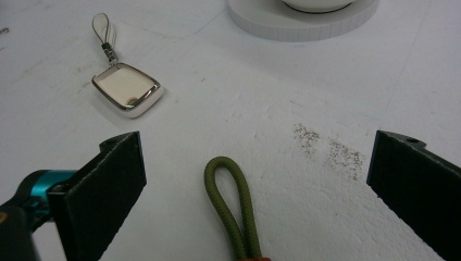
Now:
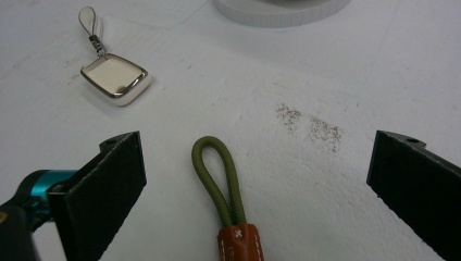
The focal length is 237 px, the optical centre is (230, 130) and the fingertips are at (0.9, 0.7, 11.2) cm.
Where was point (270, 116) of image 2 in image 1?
[286, 137]
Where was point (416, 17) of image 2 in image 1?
[443, 36]
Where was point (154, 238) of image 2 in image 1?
out of view
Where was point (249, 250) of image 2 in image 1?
out of view
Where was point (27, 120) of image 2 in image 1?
[36, 127]
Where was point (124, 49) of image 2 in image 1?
[136, 58]
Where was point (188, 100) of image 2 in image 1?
[201, 115]
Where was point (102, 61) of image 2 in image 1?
[114, 70]
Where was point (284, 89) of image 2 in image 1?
[301, 108]
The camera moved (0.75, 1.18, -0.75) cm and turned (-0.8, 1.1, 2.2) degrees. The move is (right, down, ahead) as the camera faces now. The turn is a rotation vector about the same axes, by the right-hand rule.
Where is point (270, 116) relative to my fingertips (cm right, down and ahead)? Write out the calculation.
In image 1: (286, 137)
Lens distortion: small
Corrected for the turn = (286, 137) rotated by (0.8, -1.1, -2.2) degrees = (281, 132)
Disparity in y = 132 - 116 = 16 px
Pixels from centre = 132 - 130 = 2 px
Depth = (focal length × move down - pixels from centre × move ahead) / disparity = (237 × 1.18 - 2 × (-0.75)) / 16 = (279.66 - (-1.5)) / 16 = 281.16 / 16 = 17.6 cm
Right of the camera = (x - centre x) × depth / focal length = (270 - 230) × 17.6 / 237 = 3.0 cm
Down from the camera = (y - centre y) × depth / focal length = (116 - 130) × 17.6 / 237 = -1.0 cm
Offset = (right, down, depth) - fingertips = (3.0, -1.0, 17.6) - (0.9, 0.7, 11.2) = (2.1, -1.7, 6.4) cm
Is that point where the fingertips would close? no
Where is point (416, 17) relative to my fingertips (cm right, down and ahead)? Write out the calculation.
In image 1: (443, 36)
Lens distortion: small
Corrected for the turn = (443, 36) rotated by (0.8, -1.1, -2.2) degrees = (432, 26)
Disparity in x = 432 - 416 = 16 px
Pixels from centre = 432 - 230 = 202 px
Depth = (focal length × move right - pixels from centre × move ahead) / disparity = (237 × 0.75 - 202 × (-0.75)) / 16 = (177.75 - (-151.5)) / 16 = 329.25 / 16 = 20.6 cm
Right of the camera ≈ 16.4 cm
Down from the camera ≈ -9.9 cm
Offset = (right, down, depth) - fingertips = (16.4, -9.9, 20.6) - (0.9, 0.7, 11.2) = (15.5, -10.6, 9.4) cm
Is that point where the fingertips would close? no
